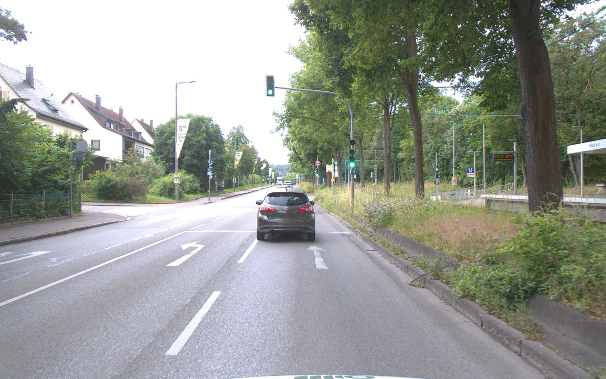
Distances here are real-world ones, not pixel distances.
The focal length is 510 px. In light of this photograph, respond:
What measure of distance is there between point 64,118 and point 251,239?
44.1 meters

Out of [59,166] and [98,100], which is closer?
[59,166]

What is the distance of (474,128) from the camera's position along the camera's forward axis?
61.5 metres

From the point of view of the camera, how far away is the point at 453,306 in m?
6.81

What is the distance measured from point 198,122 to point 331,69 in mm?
49448

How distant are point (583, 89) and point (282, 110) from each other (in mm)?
20176

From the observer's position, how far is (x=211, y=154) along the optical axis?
55.2 metres

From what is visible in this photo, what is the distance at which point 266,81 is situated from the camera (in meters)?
23.7

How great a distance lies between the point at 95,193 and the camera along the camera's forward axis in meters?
41.9

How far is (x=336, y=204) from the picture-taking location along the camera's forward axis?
106 feet

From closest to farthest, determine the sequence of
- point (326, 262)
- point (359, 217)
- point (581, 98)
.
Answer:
1. point (326, 262)
2. point (359, 217)
3. point (581, 98)

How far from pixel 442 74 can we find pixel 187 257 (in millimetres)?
7960

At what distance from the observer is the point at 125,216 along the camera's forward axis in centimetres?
3010

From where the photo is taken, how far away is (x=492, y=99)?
14.1 m

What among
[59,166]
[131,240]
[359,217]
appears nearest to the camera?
[131,240]

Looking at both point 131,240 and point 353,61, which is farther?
point 131,240

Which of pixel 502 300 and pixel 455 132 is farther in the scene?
pixel 455 132

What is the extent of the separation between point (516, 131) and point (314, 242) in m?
35.1

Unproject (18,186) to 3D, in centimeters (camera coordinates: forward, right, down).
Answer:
(2088, -1185, 1)

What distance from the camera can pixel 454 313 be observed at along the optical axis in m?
6.52

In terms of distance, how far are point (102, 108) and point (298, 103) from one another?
50011mm

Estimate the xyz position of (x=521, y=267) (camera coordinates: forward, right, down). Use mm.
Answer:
(6098, 2559, 927)

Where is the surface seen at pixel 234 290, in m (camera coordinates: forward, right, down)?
(7.74, -1.11, 1.51)
